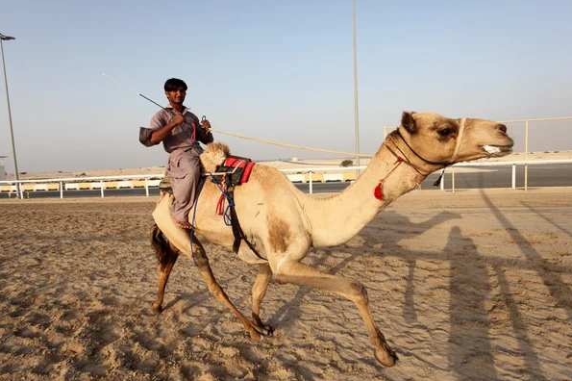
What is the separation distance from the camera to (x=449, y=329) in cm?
387

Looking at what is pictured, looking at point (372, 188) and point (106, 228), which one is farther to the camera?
point (106, 228)

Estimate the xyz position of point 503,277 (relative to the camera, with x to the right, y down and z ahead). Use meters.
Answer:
(3.26, 1.31, 5.39)

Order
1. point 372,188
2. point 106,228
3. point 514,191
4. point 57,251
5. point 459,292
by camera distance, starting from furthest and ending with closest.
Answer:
1. point 514,191
2. point 106,228
3. point 57,251
4. point 459,292
5. point 372,188

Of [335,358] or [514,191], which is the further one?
[514,191]

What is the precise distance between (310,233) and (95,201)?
19.1 metres

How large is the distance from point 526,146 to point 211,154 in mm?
17399

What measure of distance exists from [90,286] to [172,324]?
81.6 inches

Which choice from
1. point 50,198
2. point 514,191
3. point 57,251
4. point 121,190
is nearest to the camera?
point 57,251

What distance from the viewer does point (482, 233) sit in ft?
27.2

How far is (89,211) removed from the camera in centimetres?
1481

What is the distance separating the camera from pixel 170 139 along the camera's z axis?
3962 mm

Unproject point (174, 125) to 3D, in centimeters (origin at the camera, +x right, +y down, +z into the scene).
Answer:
(-114, -66, 366)

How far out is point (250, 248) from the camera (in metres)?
3.60

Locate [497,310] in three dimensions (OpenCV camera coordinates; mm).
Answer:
(2520, 1426, 4278)

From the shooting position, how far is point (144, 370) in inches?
126

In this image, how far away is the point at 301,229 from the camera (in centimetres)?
318

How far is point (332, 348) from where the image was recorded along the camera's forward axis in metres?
3.56

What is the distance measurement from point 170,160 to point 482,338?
3.75 metres

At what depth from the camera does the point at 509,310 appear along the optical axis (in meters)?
4.25

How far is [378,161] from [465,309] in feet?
8.35

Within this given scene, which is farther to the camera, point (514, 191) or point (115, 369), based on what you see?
point (514, 191)

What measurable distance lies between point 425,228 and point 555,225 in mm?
2917
